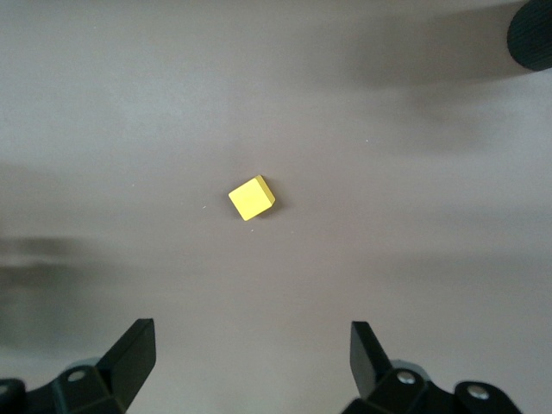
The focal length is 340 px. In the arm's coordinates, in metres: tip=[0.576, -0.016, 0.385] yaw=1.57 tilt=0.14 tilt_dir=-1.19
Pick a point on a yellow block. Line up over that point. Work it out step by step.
Yellow block: pixel (252, 197)
Spot straight below the gripper: (300, 205)
Gap right in the picture ≈ -0.069 m
Gap up in the picture ≈ 0.018 m
Picture right, in the arm's axes = (cos(yaw), sin(yaw)) = (cos(1.57), sin(1.57)) = (0.001, 1.000)
Picture up, in the arm's axes = (-sin(yaw), cos(yaw)) = (-1.000, 0.001)
Move = gap right × picture right + gap up × picture up = -0.069 × (0.001, 1.000) + 0.018 × (-1.000, 0.001) = (-0.018, -0.069) m
Goal = tip + move = (0.576, -0.016) + (-0.018, -0.069) = (0.558, -0.085) m
Length of the move = √((-0.018)² + (-0.069)²) = 0.071 m
Lined up before the move (within 0.02 m)? 0.071 ≥ 0.02, so no
